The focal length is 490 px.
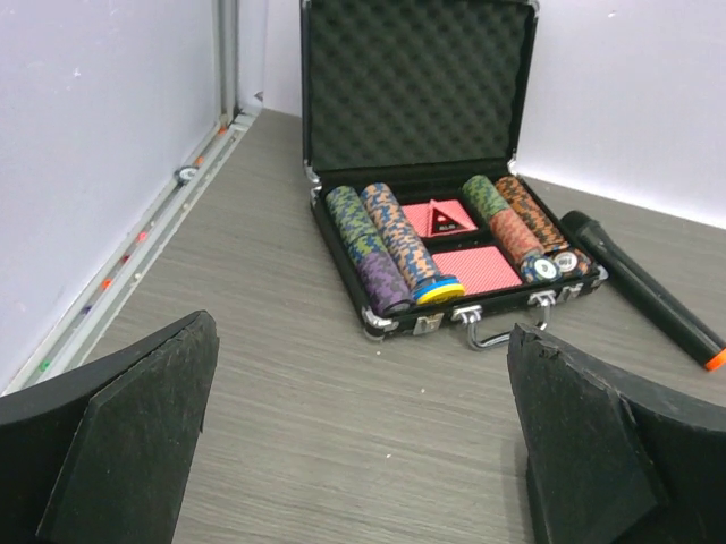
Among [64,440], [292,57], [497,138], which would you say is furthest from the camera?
[292,57]

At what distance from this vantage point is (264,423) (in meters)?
0.407

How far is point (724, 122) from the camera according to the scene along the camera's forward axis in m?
0.654

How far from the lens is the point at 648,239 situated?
26.84 inches

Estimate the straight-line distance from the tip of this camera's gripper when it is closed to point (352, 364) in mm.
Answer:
318

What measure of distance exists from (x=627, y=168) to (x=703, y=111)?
116mm

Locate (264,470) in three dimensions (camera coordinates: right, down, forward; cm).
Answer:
(-7.6, 15.4, 38.0)

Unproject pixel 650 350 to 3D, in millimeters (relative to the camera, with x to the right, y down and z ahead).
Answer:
(321, 88, 537)

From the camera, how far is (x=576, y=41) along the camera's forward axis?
0.622 m

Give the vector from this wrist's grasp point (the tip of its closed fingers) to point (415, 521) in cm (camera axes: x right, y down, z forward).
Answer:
(4.1, 17.3, 22.3)

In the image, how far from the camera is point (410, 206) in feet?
2.012

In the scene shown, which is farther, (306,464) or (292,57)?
(292,57)

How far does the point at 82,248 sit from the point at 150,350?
45.8 cm

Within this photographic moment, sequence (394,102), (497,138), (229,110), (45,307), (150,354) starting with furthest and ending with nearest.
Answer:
(229,110) → (497,138) → (394,102) → (45,307) → (150,354)

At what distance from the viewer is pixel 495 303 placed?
50.2cm

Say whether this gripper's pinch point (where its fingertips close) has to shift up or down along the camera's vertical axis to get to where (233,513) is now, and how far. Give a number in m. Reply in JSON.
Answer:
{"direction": "down", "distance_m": 0.157}

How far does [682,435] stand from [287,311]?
1.443 ft

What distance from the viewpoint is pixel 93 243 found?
1.710 ft

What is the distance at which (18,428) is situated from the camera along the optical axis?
0.220 ft

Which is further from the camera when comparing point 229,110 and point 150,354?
point 229,110

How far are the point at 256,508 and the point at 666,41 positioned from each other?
69.6 centimetres

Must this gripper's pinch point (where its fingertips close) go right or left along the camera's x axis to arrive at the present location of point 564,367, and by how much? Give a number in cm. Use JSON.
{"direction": "right", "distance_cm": 4.5}

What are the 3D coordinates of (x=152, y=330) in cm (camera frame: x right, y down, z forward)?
(-19.2, 5.3, 44.8)

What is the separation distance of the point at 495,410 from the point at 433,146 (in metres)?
0.343

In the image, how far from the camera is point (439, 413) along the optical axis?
44.0 centimetres

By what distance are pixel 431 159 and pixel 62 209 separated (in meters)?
0.420

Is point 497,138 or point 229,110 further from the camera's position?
point 229,110
